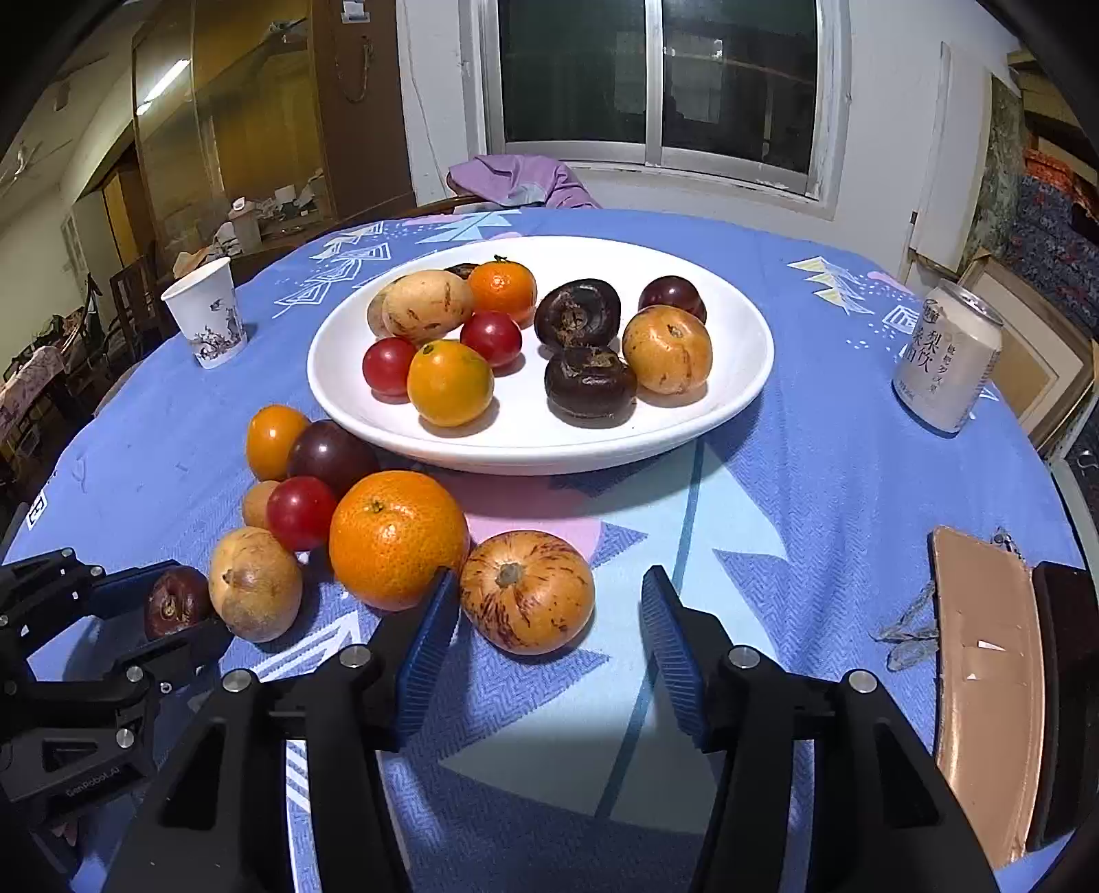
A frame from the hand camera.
direct distance the white oval plate @ (729, 406)–the striped orange fruit @ (527, 591): 10.2 cm
camera range to the striped orange fruit @ (527, 591): 11.2 cm
the striped orange fruit @ (527, 591) span across: 3.9 cm
farther one between the white oval plate @ (729, 406) and the purple cloth @ (523, 181): the purple cloth
